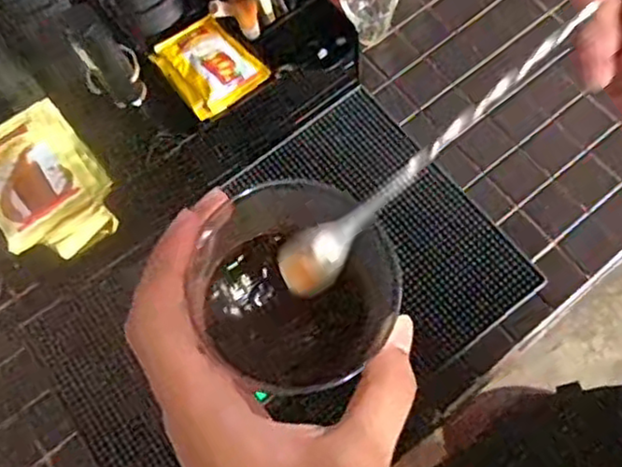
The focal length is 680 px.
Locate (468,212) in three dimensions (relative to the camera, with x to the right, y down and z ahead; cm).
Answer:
(15.9, -2.1, 67.2)

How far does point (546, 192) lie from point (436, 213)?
0.402 feet

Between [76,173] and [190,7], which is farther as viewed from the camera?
[190,7]

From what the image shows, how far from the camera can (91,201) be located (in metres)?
0.600

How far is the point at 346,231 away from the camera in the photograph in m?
0.246

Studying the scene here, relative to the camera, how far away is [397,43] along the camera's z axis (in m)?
0.778

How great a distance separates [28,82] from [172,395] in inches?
19.35

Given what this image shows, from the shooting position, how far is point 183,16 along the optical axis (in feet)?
2.219

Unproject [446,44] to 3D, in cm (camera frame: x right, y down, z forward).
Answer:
(15.5, -21.6, 75.3)

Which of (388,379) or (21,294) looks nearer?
(388,379)

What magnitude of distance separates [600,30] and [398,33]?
565 millimetres

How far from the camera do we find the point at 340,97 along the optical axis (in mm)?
737

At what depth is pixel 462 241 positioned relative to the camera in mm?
674

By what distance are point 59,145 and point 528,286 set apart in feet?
1.516

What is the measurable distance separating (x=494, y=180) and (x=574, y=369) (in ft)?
2.962

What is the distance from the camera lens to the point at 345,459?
0.824 ft

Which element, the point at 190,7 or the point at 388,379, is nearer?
the point at 388,379

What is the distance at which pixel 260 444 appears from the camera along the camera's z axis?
24.9cm

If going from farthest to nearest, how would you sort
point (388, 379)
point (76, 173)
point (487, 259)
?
point (487, 259), point (76, 173), point (388, 379)

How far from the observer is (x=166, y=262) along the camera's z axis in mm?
252

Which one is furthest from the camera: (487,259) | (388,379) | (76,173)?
(487,259)

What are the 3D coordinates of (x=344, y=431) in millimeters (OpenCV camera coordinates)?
(13, 73, 253)

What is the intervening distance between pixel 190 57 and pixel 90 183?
0.526 feet
